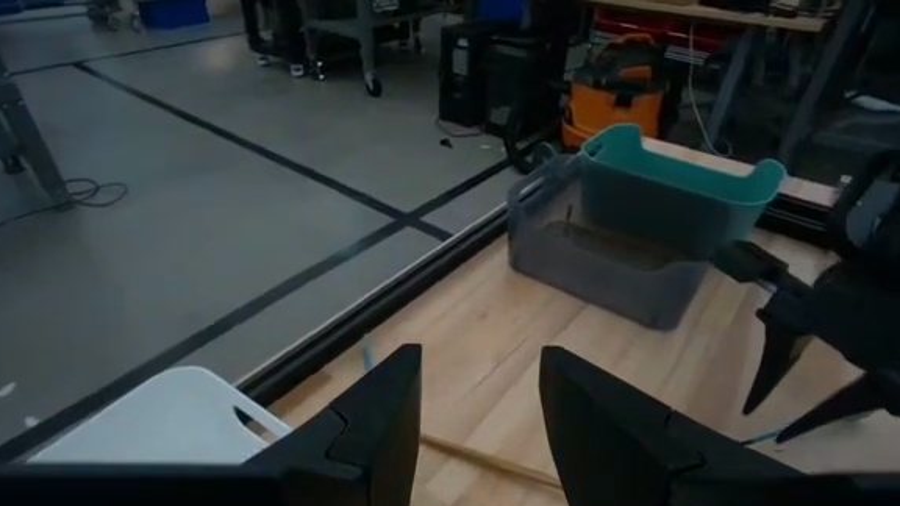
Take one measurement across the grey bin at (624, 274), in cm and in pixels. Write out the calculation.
Real size: about 19.1 cm
Edge pixels: (508, 195), (700, 281)
Size in pixels = sqrt((700 - 508)^2 + (281 - 195)^2) = 210 px
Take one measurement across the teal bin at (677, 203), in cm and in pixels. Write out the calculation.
Real size: about 18.2 cm
Edge pixels: (582, 171), (759, 216)
Size in pixels = sqrt((759 - 582)^2 + (216 - 171)^2) = 183 px
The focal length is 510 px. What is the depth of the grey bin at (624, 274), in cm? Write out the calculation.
Depth = focal length * real size / size in pixels = 510 * 19.1 / 210 = 46.4 cm
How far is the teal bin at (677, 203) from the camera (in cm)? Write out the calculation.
Depth = focal length * real size / size in pixels = 510 * 18.2 / 183 = 50.7 cm
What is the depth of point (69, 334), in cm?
158.3
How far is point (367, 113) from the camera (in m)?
3.18
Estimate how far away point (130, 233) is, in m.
2.05
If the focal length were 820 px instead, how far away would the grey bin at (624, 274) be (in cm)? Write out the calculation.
Depth = focal length * real size / size in pixels = 820 * 19.1 / 210 = 74.6 cm
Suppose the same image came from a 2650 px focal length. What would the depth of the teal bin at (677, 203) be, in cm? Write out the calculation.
Depth = focal length * real size / size in pixels = 2650 * 18.2 / 183 = 263.6 cm
